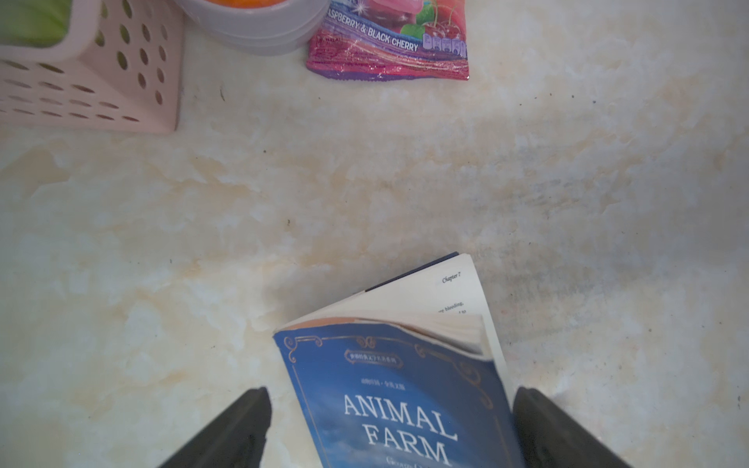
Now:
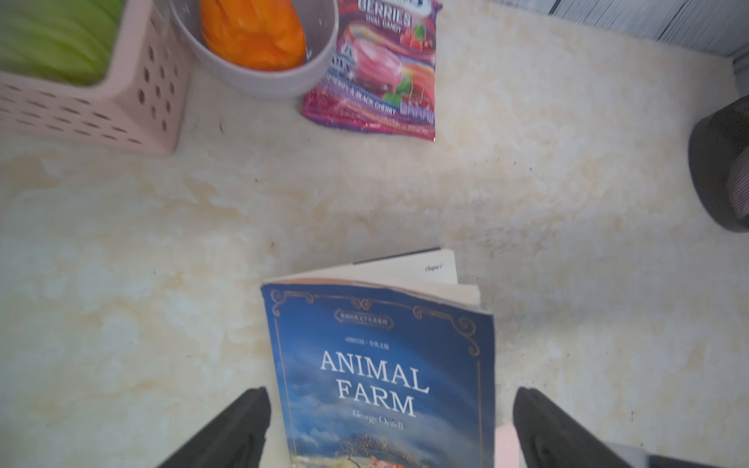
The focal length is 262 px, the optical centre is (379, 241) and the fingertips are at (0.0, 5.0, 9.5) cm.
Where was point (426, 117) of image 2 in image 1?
[456, 50]
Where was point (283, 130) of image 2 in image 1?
[288, 90]
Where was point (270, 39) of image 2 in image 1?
out of view
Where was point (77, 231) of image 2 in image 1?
[92, 224]
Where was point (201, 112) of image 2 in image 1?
[200, 81]
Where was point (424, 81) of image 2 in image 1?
[451, 3]
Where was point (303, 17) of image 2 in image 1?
out of view
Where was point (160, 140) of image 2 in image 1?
[157, 115]
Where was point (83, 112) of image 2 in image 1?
[64, 85]
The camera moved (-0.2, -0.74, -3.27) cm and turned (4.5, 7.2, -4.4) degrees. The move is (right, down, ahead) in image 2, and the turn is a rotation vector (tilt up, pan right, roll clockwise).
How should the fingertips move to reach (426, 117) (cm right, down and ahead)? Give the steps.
In image 1: (456, 50)
Lens distortion: small
With the camera's turn undone = (456, 50) rotated by (-4.5, -7.2, 4.4) degrees = (431, 90)
Parallax in y = 90 - 117 = -27 px
Pixels from centre = 90 - 241 = -151 px
Depth = (focal length * move down - pixels from centre * move ahead) / parallax = (262 * (-0.74) - (-151) * (-3.27)) / (-27) = (-193.88 - 493.77) / (-27) = -687.65 / (-27) = 25.5 cm
Right of the camera: about 4.5 cm
Down from the camera: about -11.3 cm
From the fingertips = (right, down, depth) - fingertips = (4.5, -11.3, 25.5) - (0.0, 5.0, 9.5) = (4.5, -16.3, 16.0) cm
Between the fingers? no
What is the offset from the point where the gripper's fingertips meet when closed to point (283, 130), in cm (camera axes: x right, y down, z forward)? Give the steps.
In image 1: (288, 90)
Lens distortion: small
With the camera's turn undone = (288, 90) rotated by (-4.5, -7.2, 4.4) degrees = (266, 102)
Parallax in y = 102 - 130 = -28 px
Pixels from centre = 102 - 241 = -139 px
Depth = (focal length * move down - pixels from centre * move ahead) / parallax = (262 * (-0.74) - (-139) * (-3.27)) / (-28) = (-193.88 - 454.53) / (-28) = -648.41 / (-28) = 23.2 cm
Right of the camera: about -8.6 cm
Down from the camera: about -9.2 cm
From the fingertips = (right, down, depth) - fingertips = (-8.6, -9.2, 23.2) - (0.0, 5.0, 9.5) = (-8.6, -14.2, 13.7) cm
Between the fingers? no
